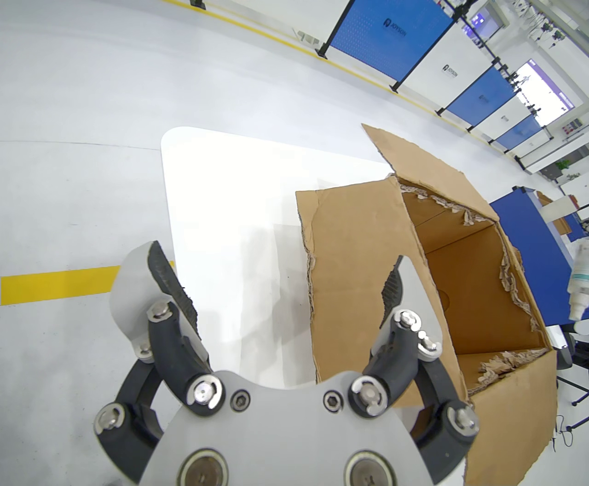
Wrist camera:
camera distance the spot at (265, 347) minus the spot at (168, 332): 0.189 m
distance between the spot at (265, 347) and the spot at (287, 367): 0.037 m
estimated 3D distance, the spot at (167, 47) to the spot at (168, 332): 2.114 m
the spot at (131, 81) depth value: 1.180 m
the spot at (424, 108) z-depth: 3.699 m
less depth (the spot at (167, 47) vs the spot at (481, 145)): the spot at (167, 47)
